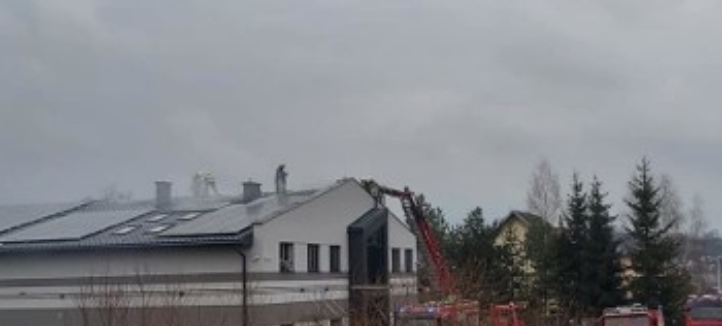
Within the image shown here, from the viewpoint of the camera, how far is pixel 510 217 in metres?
76.6

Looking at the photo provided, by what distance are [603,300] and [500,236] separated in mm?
14734

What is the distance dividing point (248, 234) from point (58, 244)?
7705mm

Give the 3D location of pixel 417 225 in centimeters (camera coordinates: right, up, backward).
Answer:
(267, -295, -5053)

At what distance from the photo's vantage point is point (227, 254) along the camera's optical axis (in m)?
37.8

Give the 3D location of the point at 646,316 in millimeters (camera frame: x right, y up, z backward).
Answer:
(10617, -5715, -39513)

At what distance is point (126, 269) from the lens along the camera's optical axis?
38.1 metres

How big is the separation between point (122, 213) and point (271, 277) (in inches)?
367

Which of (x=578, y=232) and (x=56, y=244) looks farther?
(x=578, y=232)

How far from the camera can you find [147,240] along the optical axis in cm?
3857

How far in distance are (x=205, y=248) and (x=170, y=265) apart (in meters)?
1.49

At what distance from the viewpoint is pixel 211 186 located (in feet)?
183

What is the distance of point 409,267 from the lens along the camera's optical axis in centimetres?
5481

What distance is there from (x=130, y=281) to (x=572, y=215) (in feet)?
153

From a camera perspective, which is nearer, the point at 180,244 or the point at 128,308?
the point at 128,308

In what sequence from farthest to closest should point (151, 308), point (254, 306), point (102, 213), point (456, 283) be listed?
point (102, 213) > point (254, 306) > point (456, 283) > point (151, 308)

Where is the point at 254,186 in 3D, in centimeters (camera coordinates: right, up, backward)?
(-456, -103, -4695)

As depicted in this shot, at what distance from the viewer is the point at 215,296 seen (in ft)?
121

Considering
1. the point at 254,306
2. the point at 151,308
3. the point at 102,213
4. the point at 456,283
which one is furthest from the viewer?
the point at 102,213

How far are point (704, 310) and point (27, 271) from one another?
87.6 ft

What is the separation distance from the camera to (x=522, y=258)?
221ft

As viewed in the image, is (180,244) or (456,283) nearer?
(456,283)

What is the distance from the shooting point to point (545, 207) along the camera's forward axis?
247 feet
